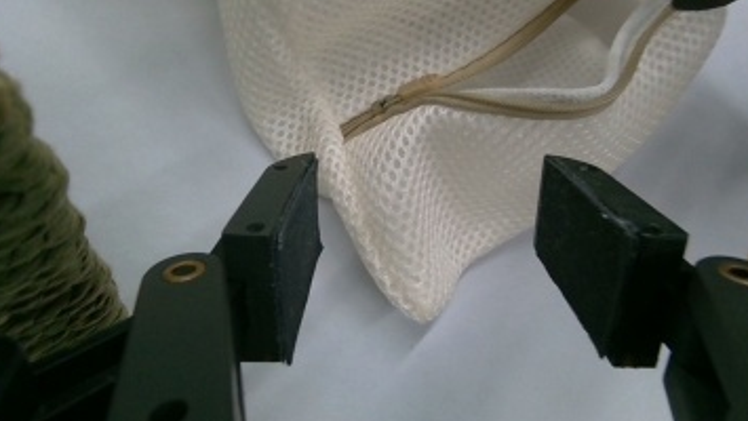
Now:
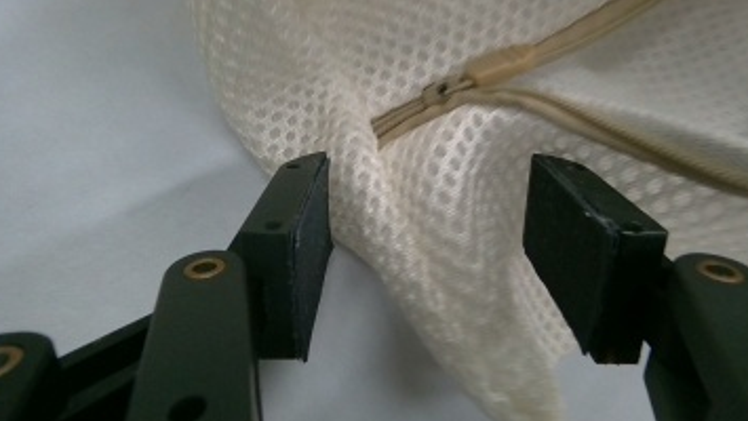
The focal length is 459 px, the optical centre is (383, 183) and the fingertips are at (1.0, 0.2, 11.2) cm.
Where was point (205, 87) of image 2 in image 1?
[235, 98]
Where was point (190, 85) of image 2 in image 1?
[223, 98]
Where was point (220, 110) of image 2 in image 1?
[245, 116]
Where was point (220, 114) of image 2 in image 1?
[245, 118]
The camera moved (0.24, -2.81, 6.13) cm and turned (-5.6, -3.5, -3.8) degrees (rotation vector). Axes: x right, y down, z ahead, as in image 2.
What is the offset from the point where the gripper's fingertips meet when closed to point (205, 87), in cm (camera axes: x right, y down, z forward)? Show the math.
In image 1: (235, 98)
Lens distortion: small
With the camera's turn undone = (235, 98) rotated by (5.6, 3.5, 3.8) degrees = (270, 44)
Parallax in x = 270 - 205 = 65 px
Pixels from centre = 270 - 383 = -113 px
Depth = (focal length · move right - pixels from centre · move ahead) / parallax = (459 · 0.24 - (-113) · 6.13) / 65 = (110.16 - (-692.69)) / 65 = 802.85 / 65 = 12.4 cm
Right of the camera = (x - centre x) · depth / focal length = (205 - 383) · 12.4 / 459 = -4.8 cm
Down from the camera = (y - centre y) · depth / focal length = (87 - 183) · 12.4 / 459 = -2.6 cm
From the fingertips = (right, down, depth) - fingertips = (-4.8, -2.6, 12.4) - (1.0, 0.2, 11.2) = (-5.8, -2.8, 1.2) cm
If I closed now, would that point be between the fingertips? no
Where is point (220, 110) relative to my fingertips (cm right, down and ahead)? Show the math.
In image 1: (245, 116)
Lens distortion: small
With the camera's turn undone = (245, 116) rotated by (5.6, 3.5, 3.8) degrees = (279, 63)
Parallax in x = 279 - 220 = 59 px
Pixels from centre = 279 - 383 = -104 px
Depth = (focal length · move right - pixels from centre · move ahead) / parallax = (459 · 0.24 - (-104) · 6.13) / 59 = (110.16 - (-637.52)) / 59 = 747.68 / 59 = 12.7 cm
Right of the camera = (x - centre x) · depth / focal length = (220 - 383) · 12.7 / 459 = -4.5 cm
Down from the camera = (y - centre y) · depth / focal length = (110 - 183) · 12.7 / 459 = -2.0 cm
From the fingertips = (right, down, depth) - fingertips = (-4.5, -2.0, 12.7) - (1.0, 0.2, 11.2) = (-5.5, -2.2, 1.5) cm
If I closed now, would that point be between the fingertips? no
